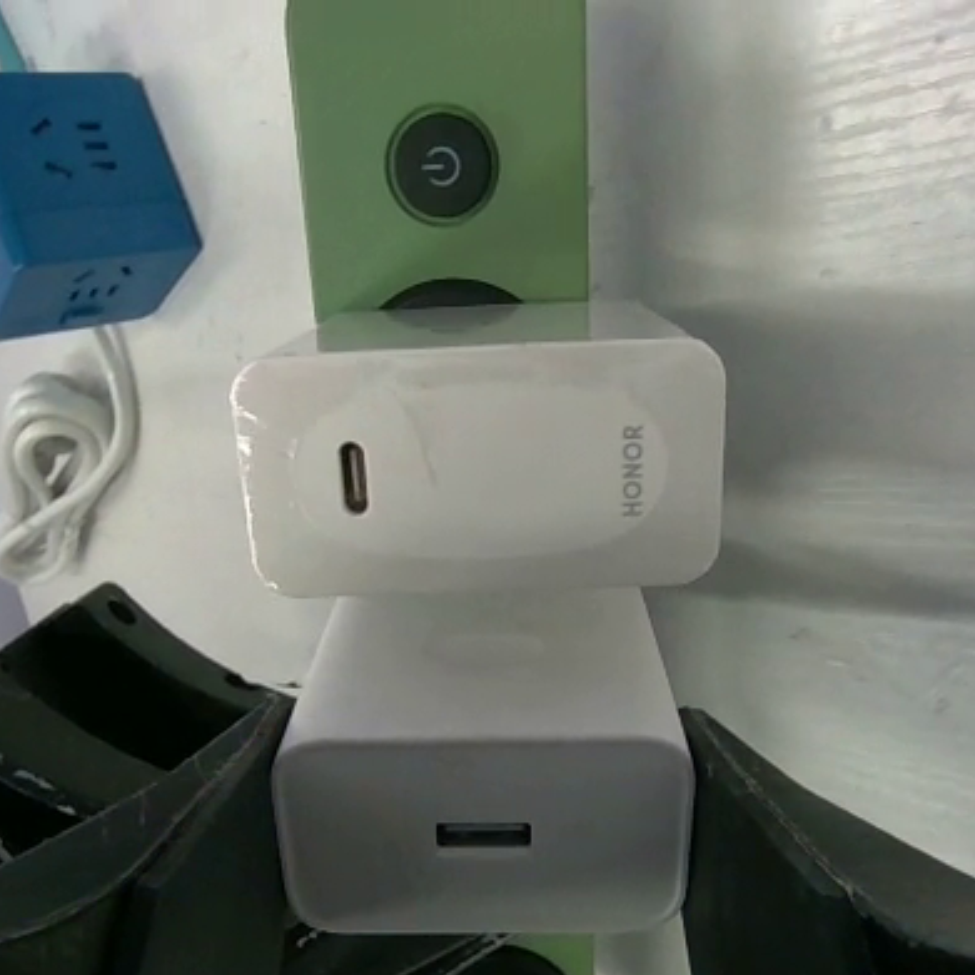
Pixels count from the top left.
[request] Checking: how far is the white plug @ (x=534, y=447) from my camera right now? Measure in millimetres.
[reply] 110 millimetres
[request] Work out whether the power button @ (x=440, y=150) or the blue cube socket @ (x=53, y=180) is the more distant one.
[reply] the blue cube socket
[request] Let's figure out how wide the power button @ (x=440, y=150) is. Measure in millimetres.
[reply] 17 millimetres
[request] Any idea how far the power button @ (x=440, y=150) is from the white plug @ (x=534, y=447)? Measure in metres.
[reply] 0.069 metres
